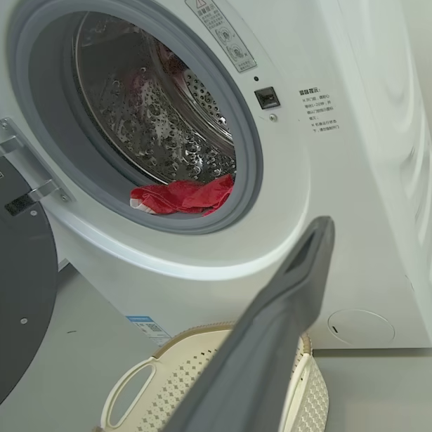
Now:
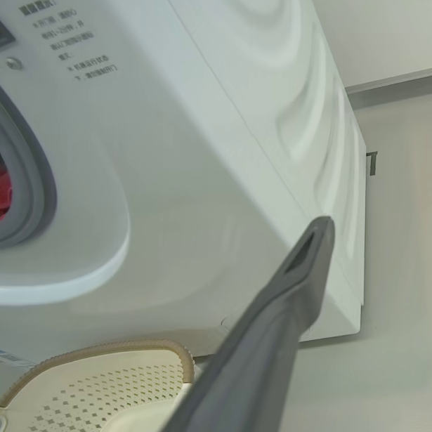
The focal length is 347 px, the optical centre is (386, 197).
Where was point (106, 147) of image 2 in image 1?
[311, 172]
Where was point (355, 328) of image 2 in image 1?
[431, 344]
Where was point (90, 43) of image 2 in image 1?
[329, 112]
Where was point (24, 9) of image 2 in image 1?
[301, 91]
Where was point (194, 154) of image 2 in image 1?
[362, 182]
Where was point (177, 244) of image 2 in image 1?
hidden
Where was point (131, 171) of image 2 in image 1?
[319, 188]
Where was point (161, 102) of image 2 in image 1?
[355, 149]
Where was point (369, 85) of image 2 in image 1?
out of view
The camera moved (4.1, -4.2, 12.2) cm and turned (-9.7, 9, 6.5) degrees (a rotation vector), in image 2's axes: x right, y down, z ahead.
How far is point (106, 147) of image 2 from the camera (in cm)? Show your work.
Same point in image 1: (311, 172)
Lens distortion: too large to triangulate
Estimated depth: about 22.2 cm
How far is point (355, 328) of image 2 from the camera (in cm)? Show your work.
Same point in image 1: (431, 344)
Lens distortion: small
Corrected for the turn = (431, 344) rotated by (9.7, -9, -6.5) degrees = (387, 275)
Disparity in y = 275 - 328 = -53 px
Pixels from centre = 275 - 197 = 78 px
Depth = (focal length * move down - pixels from centre * move ahead) / disparity = (347 * (-4.2) - 78 * 12.2) / (-53) = (-1457.4 - 951.6) / (-53) = -2409 / (-53) = 45.5 cm
